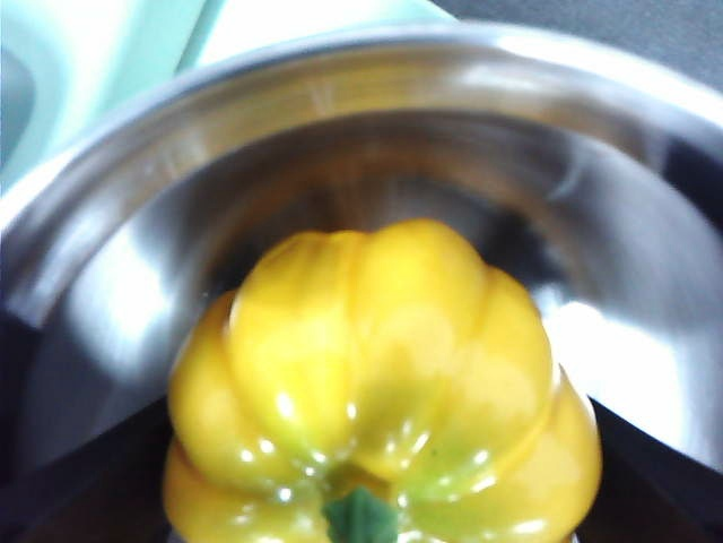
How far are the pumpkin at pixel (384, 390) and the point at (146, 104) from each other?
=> 8.8 cm.
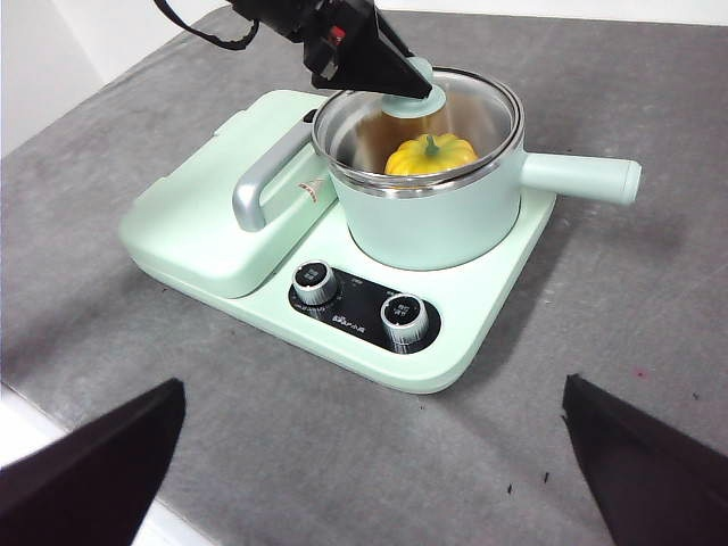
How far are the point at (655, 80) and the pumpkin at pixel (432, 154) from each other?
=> 35.9 cm.
